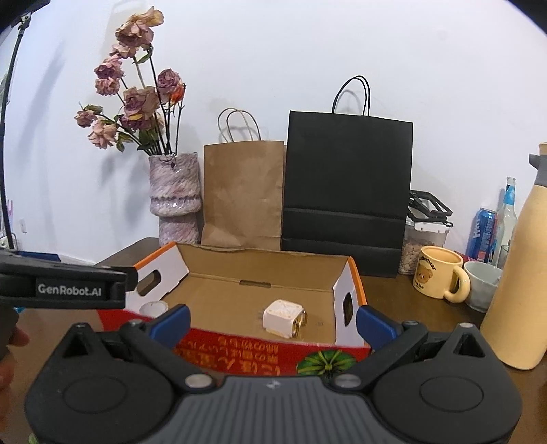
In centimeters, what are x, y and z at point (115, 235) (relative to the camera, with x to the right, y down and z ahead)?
(-57.5, -4.2, 78.8)

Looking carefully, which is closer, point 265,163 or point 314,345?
point 314,345

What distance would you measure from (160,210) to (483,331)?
70.1 centimetres

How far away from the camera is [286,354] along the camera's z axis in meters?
0.23

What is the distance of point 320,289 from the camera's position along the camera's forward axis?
450 mm

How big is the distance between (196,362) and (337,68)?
2.135 ft

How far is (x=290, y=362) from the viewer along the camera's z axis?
0.23 meters

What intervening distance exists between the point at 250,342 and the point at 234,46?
68.2 centimetres

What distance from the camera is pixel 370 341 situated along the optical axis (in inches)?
4.50

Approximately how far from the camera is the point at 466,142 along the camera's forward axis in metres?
0.47

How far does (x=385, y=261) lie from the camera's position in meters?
0.50

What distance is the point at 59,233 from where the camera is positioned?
0.87 metres

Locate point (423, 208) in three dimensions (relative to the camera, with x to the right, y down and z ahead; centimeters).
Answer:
(30.3, -7.8, 45.1)

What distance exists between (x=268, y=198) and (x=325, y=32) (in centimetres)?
46.2

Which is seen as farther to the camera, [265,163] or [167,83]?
[265,163]

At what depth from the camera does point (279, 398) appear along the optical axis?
0.05 m

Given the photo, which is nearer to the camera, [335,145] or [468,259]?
[335,145]
